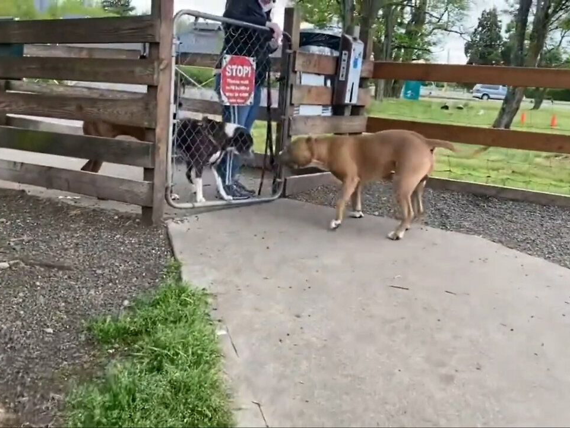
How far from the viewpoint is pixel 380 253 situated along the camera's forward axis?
468 cm

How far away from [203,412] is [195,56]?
577cm

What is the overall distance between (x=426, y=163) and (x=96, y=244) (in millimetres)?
2684

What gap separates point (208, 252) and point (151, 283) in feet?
2.24

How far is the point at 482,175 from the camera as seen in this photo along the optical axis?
789 cm

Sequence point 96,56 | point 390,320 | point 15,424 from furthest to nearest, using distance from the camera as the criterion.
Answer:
point 96,56 > point 390,320 > point 15,424

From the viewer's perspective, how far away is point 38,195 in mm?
6130

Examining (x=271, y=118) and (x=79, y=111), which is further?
(x=271, y=118)

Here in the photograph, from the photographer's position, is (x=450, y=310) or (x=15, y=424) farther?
(x=450, y=310)

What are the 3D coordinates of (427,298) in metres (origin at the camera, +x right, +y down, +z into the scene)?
(0.86, 0.51, 3.74)

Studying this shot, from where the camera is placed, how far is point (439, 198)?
261 inches

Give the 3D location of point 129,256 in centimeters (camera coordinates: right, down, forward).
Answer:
(-108, 29, 434)

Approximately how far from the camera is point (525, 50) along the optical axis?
35.7ft

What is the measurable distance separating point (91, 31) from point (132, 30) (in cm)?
45

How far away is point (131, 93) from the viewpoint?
6.77 metres

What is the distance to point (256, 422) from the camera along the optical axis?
2.36 metres

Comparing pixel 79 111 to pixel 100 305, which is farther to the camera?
pixel 79 111

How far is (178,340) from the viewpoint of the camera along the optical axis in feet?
9.39

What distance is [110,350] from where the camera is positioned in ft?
9.73

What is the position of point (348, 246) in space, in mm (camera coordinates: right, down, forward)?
(498, 252, 4850)

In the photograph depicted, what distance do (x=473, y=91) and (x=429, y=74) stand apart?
191cm

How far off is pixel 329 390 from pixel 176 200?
3.52 m

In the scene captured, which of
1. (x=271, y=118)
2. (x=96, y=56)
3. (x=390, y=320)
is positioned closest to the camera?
(x=390, y=320)
